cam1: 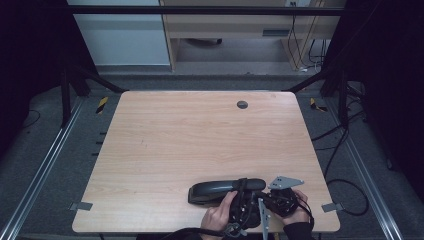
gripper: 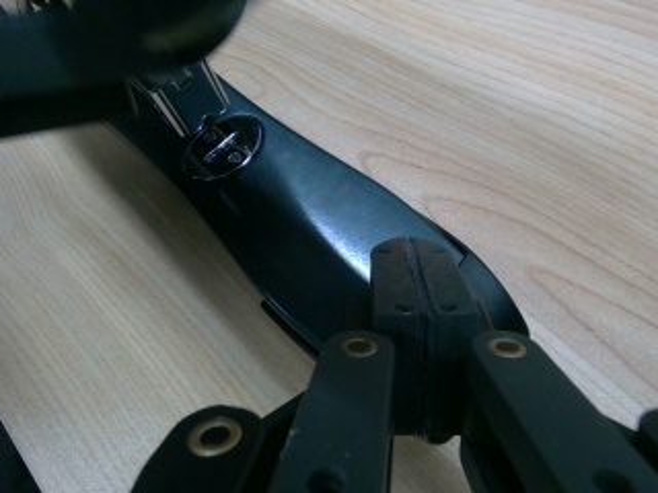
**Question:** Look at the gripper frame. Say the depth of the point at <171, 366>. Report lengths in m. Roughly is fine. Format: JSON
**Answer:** {"answer_m": 0.14}

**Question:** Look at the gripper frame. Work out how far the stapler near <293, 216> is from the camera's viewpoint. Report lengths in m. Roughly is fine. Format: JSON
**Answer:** {"answer_m": 0.13}

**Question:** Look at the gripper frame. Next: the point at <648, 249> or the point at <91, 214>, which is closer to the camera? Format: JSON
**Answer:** {"answer": "point at <648, 249>"}

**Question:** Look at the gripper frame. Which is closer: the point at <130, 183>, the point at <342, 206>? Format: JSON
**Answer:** {"answer": "point at <342, 206>"}

